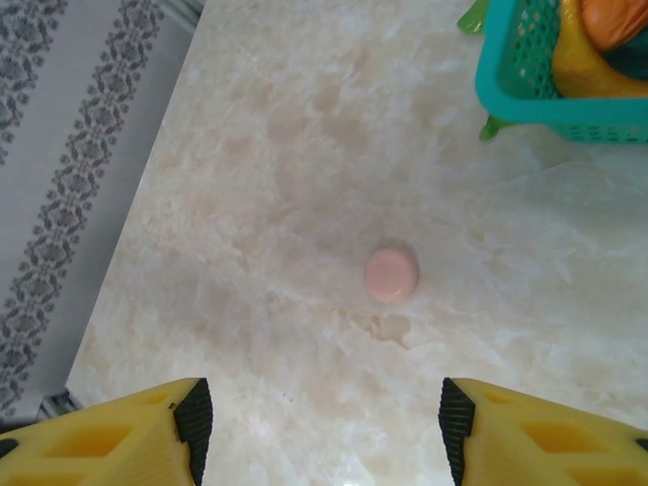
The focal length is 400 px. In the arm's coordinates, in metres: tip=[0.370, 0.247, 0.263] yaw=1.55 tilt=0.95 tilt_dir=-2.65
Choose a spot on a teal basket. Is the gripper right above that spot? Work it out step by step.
Teal basket: pixel (516, 88)
Spot straight below the gripper: (520, 387)
Gap right in the image ~ 0.042 m
Gap up in the image ~ 0.187 m
Image right, in the arm's axes = (cos(yaw), sin(yaw)) = (cos(1.55), sin(1.55)) = (0.021, 1.000)
Image up, in the arm's axes = (-sin(yaw), cos(yaw)) = (-1.000, 0.021)
Move = gap right * image right + gap up * image up = 0.042 * (0.021, 1.000) + 0.187 * (-1.000, 0.021) = (-0.186, 0.046) m
Goal = tip + move = (0.370, 0.247) + (-0.186, 0.046) = (0.184, 0.293) m
Length of the move = sqrt((-0.186)**2 + 0.046**2) = 0.192 m
Lined up (within 0.02 m)? 0.192 >= 0.02, so no
